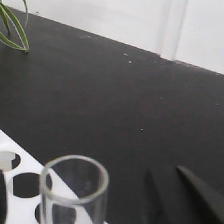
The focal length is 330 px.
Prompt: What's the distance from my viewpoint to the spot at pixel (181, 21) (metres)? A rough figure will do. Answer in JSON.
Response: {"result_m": 0.67}

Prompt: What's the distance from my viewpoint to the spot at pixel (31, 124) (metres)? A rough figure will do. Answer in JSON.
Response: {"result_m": 0.43}

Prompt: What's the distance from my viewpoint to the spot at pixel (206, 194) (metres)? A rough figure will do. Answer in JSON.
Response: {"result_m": 0.10}

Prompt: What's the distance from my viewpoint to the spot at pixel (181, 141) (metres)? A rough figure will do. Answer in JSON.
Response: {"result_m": 0.44}

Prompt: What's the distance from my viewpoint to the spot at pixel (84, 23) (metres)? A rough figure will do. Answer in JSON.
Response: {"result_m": 0.81}

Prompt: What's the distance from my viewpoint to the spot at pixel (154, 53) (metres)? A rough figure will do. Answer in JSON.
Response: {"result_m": 0.72}

